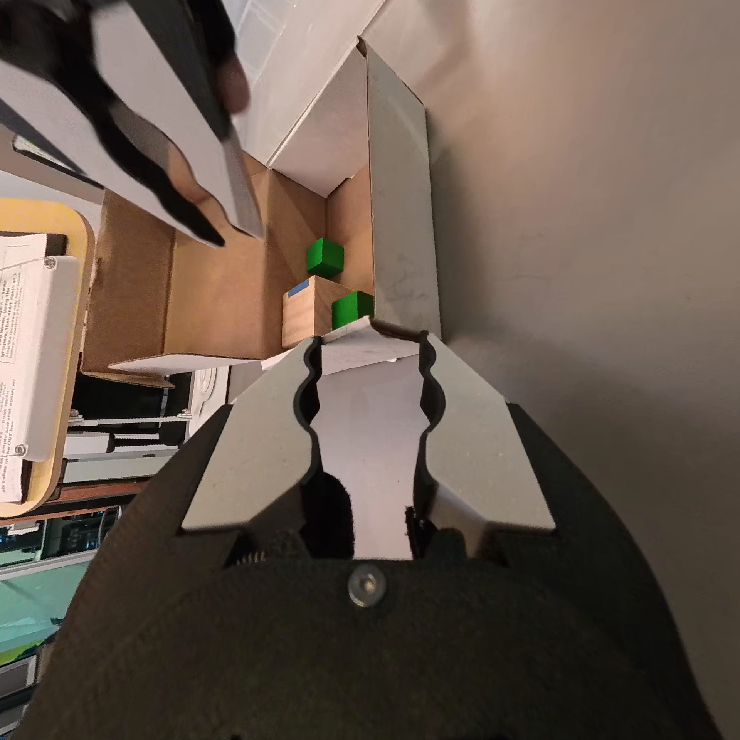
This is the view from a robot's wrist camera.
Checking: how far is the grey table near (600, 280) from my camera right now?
11.5 centimetres.
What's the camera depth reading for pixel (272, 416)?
8.8 centimetres.
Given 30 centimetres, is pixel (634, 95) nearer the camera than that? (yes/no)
Yes.
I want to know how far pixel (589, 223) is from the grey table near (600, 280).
2.4 centimetres.
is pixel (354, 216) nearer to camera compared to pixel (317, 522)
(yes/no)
No.
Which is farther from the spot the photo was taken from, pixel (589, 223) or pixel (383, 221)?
Pixel (383, 221).
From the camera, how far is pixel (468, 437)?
8.1 centimetres.
